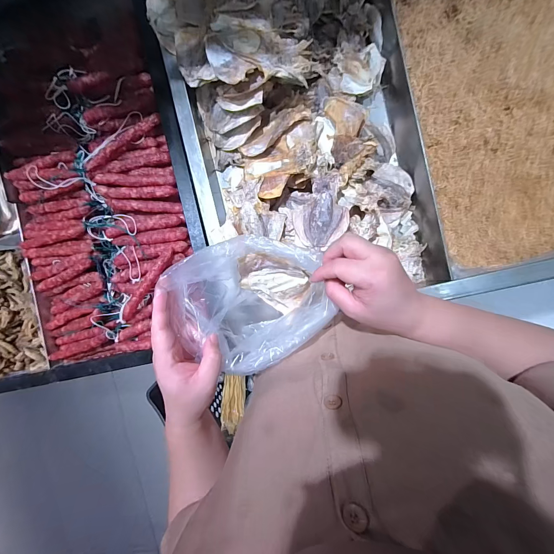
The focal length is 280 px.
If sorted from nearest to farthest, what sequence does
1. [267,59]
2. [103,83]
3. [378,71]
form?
[267,59]
[378,71]
[103,83]

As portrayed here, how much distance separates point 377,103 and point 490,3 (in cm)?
21.2

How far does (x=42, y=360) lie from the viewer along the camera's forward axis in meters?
0.636

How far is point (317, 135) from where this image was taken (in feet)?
1.595

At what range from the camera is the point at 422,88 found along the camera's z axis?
0.501 m

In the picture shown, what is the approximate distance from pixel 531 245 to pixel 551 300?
119.3cm

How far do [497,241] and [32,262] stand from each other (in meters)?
0.902

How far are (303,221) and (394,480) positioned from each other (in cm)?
39.0

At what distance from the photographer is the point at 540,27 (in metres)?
0.453

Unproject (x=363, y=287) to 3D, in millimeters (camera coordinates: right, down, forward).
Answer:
(84, 10, 269)

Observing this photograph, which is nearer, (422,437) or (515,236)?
(422,437)

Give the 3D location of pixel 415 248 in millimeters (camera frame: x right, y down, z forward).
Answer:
(247, -50, 497)

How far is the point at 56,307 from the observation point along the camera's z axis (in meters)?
0.591

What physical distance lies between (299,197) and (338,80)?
21.5cm

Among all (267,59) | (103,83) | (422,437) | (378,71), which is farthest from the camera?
(103,83)

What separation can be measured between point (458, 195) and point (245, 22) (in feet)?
1.492

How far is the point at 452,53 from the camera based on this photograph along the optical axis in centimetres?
47.9

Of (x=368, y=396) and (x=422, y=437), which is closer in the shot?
(x=422, y=437)

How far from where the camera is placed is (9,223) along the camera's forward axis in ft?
2.111

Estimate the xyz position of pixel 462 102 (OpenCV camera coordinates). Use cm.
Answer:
(30.8, -29.0, 47.2)

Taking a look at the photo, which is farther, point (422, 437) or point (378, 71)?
point (378, 71)

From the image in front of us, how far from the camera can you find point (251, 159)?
1.744 feet

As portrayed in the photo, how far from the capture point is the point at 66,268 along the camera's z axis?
21.78 inches
